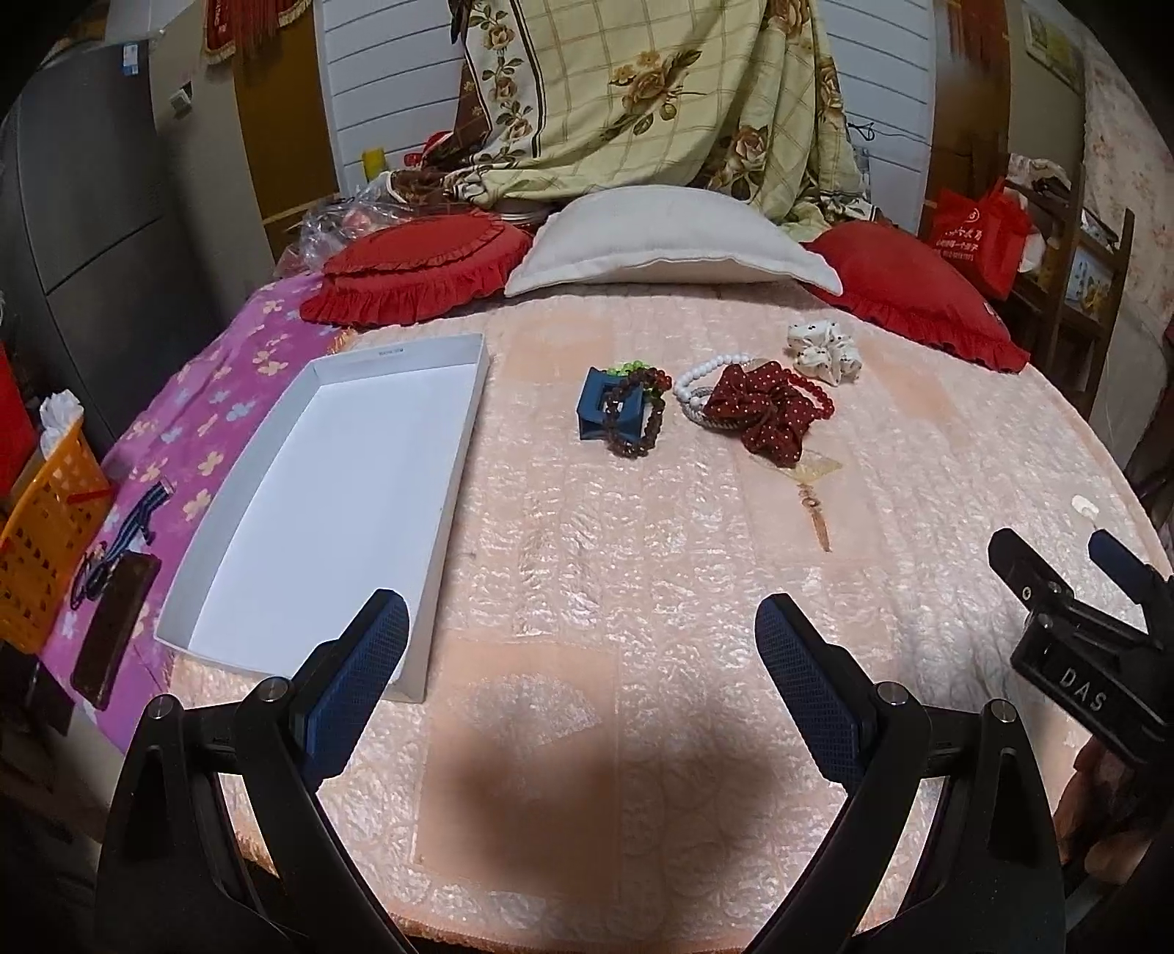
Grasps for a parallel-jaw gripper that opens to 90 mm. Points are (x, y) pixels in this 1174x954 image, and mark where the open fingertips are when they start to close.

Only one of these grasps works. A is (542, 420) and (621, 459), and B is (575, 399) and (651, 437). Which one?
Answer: B

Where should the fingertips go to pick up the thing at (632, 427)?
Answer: [[575, 392], [672, 405]]

